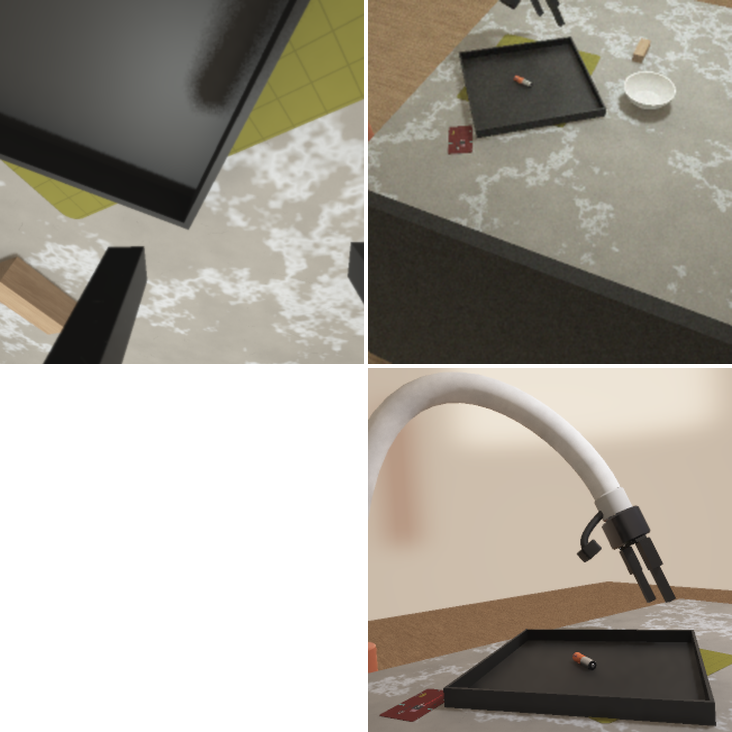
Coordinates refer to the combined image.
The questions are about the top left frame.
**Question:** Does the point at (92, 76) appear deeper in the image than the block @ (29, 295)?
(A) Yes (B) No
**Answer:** B

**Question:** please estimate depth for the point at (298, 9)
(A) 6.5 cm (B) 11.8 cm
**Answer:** B

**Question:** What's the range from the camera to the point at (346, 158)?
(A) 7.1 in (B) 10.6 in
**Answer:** A

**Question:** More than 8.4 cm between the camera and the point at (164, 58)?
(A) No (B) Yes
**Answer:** B

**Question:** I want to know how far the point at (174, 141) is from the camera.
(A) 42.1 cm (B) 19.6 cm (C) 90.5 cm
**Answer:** B

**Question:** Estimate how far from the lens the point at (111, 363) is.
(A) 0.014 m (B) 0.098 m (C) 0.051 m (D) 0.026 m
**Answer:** B

